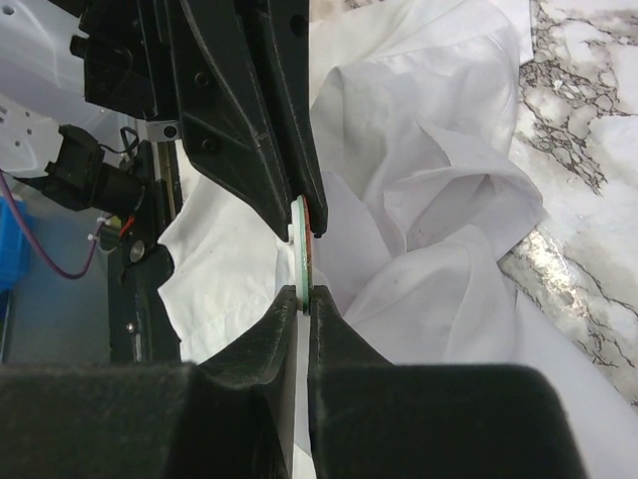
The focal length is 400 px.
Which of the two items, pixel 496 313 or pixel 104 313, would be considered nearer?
pixel 496 313

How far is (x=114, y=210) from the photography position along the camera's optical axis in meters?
0.538

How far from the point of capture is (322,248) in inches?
7.84

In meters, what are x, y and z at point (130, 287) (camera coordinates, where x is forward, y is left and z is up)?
(0.523, 0.249, -0.063)

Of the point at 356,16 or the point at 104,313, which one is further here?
the point at 104,313

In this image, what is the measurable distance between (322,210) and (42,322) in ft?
2.207

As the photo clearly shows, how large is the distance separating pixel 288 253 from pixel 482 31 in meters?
0.276

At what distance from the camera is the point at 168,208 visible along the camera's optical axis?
536mm

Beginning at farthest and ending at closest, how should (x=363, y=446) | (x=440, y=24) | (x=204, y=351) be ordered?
(x=204, y=351), (x=440, y=24), (x=363, y=446)

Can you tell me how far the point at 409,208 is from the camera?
257 mm

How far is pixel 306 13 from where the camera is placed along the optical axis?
157 mm

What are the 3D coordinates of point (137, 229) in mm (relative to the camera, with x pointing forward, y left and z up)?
(542, 248, 13)

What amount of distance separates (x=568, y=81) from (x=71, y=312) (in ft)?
2.208

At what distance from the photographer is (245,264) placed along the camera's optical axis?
0.415 metres

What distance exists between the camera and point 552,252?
0.855 feet

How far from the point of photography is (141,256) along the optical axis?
520 millimetres

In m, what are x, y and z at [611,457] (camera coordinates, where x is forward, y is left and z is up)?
(0.206, -0.156, -0.116)

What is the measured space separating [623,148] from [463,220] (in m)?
0.111

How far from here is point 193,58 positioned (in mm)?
161

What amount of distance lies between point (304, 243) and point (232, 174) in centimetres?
5.8

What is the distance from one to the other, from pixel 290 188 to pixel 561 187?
0.217m

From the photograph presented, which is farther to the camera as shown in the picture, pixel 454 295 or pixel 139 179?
pixel 139 179

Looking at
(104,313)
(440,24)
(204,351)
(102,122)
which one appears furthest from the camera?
(102,122)
